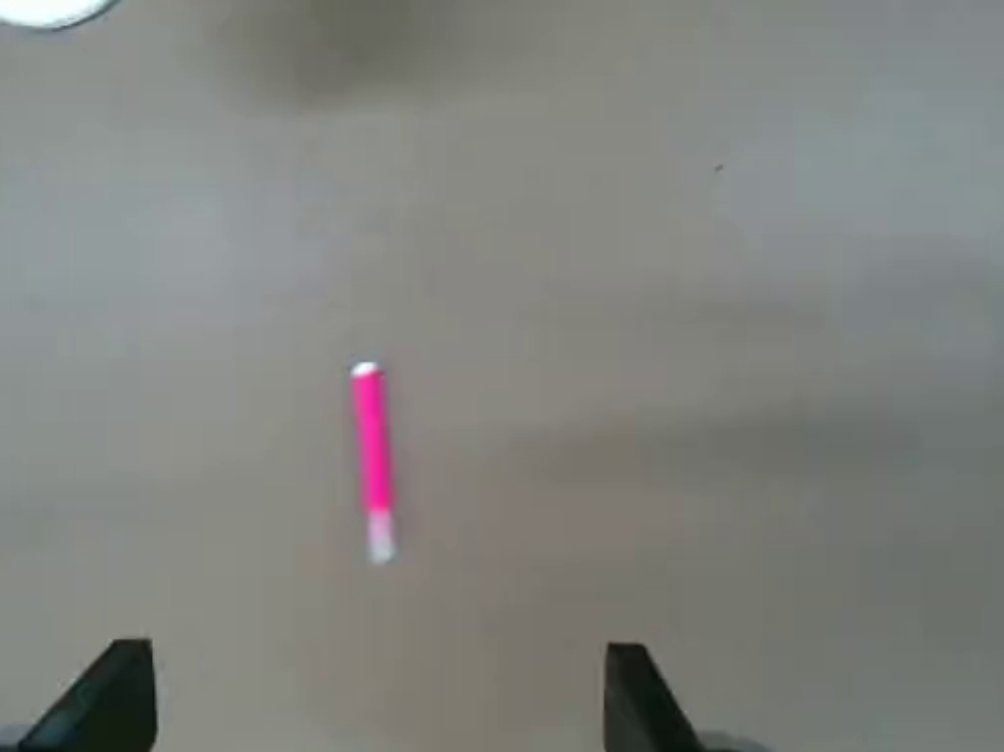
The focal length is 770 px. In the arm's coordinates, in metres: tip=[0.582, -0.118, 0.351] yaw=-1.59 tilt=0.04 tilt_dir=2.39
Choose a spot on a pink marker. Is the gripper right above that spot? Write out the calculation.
Pink marker: at (367, 375)
Spot straight below the gripper: (436, 398)
Error right in the picture ~ -0.044 m
Error up in the picture ~ 0.016 m
Picture right, in the arm's axes = (cos(yaw), sin(yaw)) = (cos(-1.59), sin(-1.59)) = (-0.019, -1.000)
Picture up, in the arm's axes = (-sin(yaw), cos(yaw)) = (1.000, -0.019)
Move = error right * picture right + error up * picture up = -0.044 * (-0.019, -1.000) + 0.016 * (1.000, -0.019) = (0.017, 0.044) m
New position = tip + move = (0.582, -0.118) + (0.017, 0.044) = (0.599, -0.074) m
Length of the move = sqrt(0.017**2 + 0.044**2) = 0.047 m
Lined up (within 0.02 m)? 0.047 >= 0.02, so no
